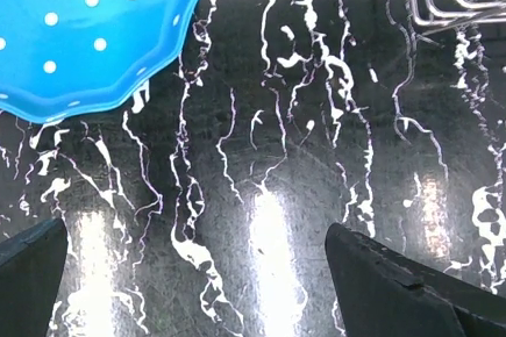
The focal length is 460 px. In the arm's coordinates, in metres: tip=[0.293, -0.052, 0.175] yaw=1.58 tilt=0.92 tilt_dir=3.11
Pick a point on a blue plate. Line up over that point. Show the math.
Blue plate: at (47, 1)
Where the gripper would land: (183, 216)
Error right in the image ≈ -0.094 m
Error up in the image ≈ 0.143 m
Image right, in the arm's axes = (cos(yaw), sin(yaw)) = (cos(1.58), sin(1.58)) = (-0.009, 1.000)
Image up, in the arm's axes = (-sin(yaw), cos(yaw)) = (-1.000, -0.009)
Move = error right × image right + error up × image up = -0.094 × (-0.009, 1.000) + 0.143 × (-1.000, -0.009) = (-0.142, -0.095) m
New position = tip + move = (0.293, -0.052) + (-0.142, -0.095) = (0.151, -0.147) m
Length of the move = √((-0.142)² + (-0.095)²) = 0.171 m
Already lined up (within 0.02 m)? 0.171 ≥ 0.02, so no
